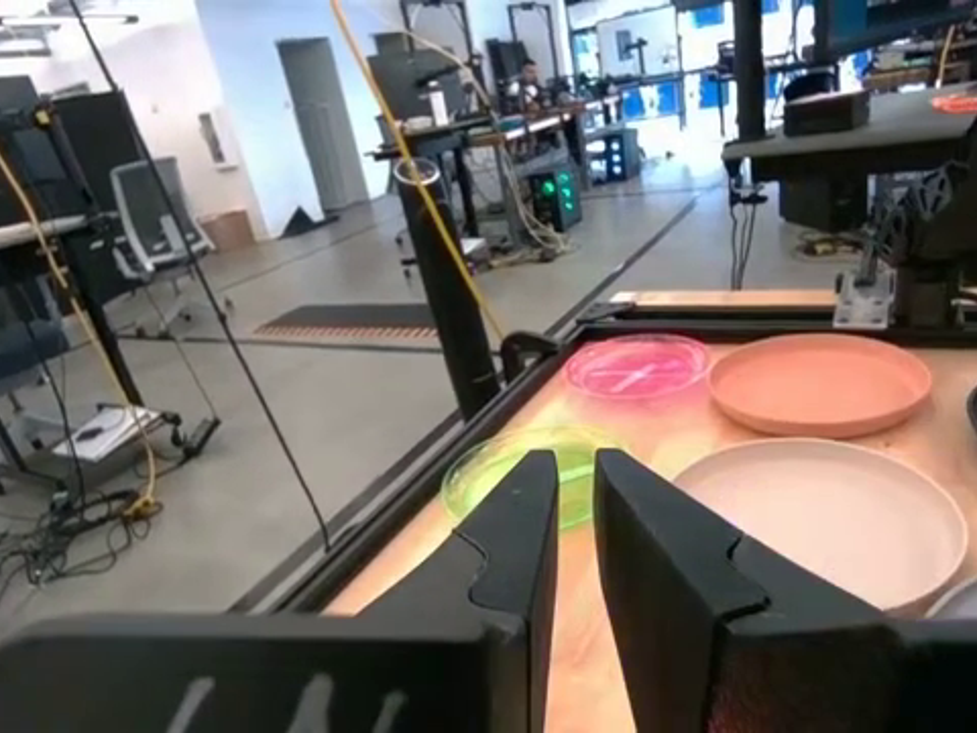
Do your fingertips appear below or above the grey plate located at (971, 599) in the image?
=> above
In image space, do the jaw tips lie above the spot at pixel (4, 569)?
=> yes
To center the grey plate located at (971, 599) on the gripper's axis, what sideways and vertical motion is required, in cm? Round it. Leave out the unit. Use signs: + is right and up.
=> (+24, -19)
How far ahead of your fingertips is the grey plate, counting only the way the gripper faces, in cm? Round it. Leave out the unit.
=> 20
